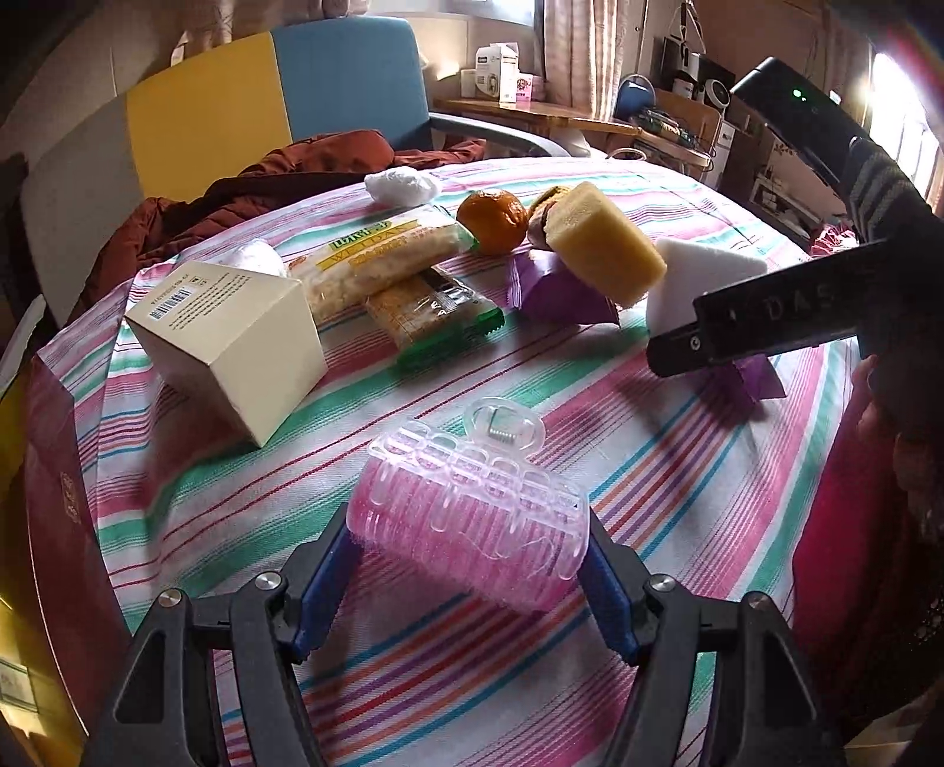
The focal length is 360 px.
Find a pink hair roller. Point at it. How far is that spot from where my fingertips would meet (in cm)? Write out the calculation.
Where the fingertips would meet: pixel (463, 506), depth ~ 13.1 cm
Pink hair roller: pixel (489, 523), depth ~ 8.7 cm
Forward = object depth - fingertip depth = 8.7 - 13.1 = -4.4 cm
Right of the fingertips ~ 0.7 cm
Down from the fingertips ~ -0.7 cm
Straight-line distance = sqrt(forward**2 + right**2 + down**2) = sqrt((-4.4)**2 + 0.7**2 + (-0.7)**2) = 4.5 cm
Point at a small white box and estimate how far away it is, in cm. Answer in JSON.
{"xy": [230, 337], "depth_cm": 10.2}
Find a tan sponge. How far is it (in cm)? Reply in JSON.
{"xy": [601, 246], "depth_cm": 14.2}
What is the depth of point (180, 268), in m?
0.135
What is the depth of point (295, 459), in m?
0.132
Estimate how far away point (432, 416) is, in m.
0.148
